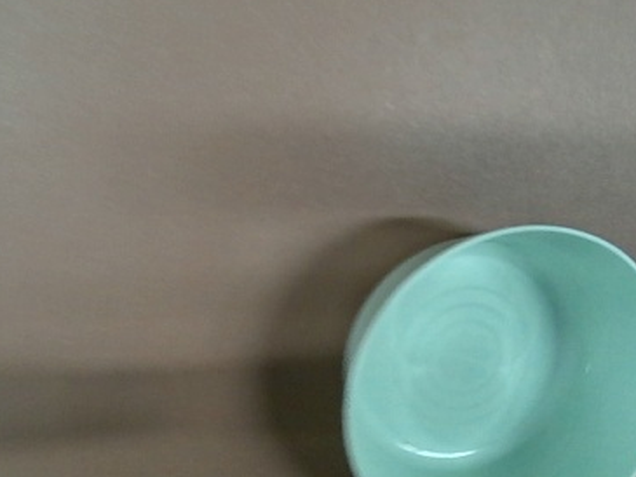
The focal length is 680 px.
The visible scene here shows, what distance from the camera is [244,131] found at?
234mm

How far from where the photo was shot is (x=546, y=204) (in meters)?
0.263

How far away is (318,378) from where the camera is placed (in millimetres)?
254

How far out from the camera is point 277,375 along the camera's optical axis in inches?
9.83

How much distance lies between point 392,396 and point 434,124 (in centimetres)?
10.3

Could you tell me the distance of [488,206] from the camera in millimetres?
258

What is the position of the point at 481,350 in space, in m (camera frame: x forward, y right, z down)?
(0.264, 0.064, 0.044)

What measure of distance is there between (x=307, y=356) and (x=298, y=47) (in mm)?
110

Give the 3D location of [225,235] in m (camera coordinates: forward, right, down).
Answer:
(0.238, -0.033, -0.001)

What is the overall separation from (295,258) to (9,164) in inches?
3.98

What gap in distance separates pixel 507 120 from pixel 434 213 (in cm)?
4.3

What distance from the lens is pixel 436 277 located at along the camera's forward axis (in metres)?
0.254

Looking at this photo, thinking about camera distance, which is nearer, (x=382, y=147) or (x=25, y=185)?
(x=25, y=185)

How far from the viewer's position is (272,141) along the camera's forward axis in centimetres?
23.7

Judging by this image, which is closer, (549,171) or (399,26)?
(399,26)

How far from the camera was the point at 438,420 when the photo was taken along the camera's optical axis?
265 mm

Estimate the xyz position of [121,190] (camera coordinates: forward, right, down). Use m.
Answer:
(0.228, -0.067, -0.016)

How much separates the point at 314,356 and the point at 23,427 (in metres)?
0.108

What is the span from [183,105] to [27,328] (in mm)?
93

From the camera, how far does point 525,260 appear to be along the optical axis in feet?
0.832
